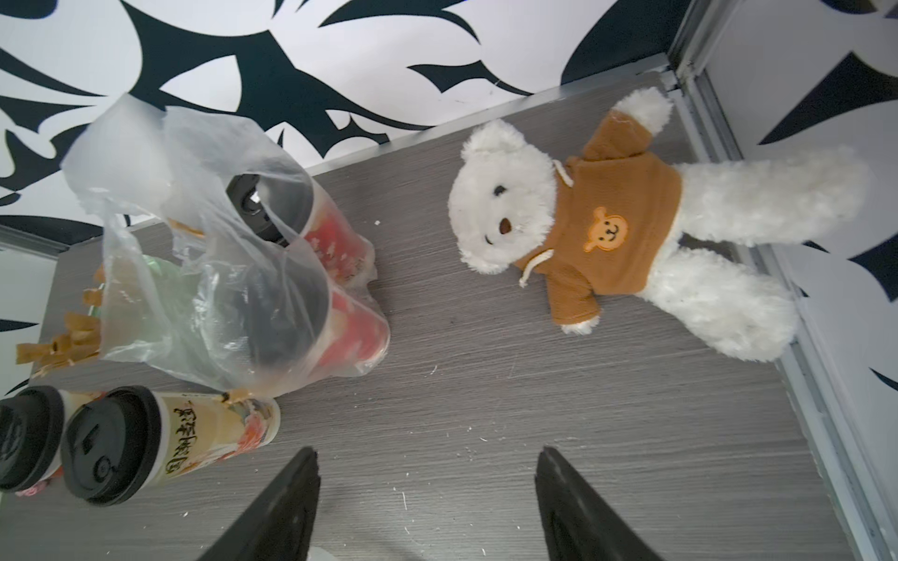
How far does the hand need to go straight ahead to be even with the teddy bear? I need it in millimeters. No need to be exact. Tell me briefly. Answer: It's 224 mm.
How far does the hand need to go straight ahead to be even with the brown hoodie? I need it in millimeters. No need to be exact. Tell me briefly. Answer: It's 220 mm.
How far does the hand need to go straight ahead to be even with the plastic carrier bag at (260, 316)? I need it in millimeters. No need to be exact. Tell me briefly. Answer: It's 97 mm.
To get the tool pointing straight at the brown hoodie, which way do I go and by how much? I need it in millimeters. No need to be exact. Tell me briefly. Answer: The move is 164 mm right and 13 mm up.
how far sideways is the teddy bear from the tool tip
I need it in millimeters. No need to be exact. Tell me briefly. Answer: From here, 142 mm right.
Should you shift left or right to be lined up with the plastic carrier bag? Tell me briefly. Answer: Going by the photo, left.
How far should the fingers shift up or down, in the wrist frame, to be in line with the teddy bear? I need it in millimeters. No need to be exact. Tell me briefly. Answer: Offset is 6 mm up.
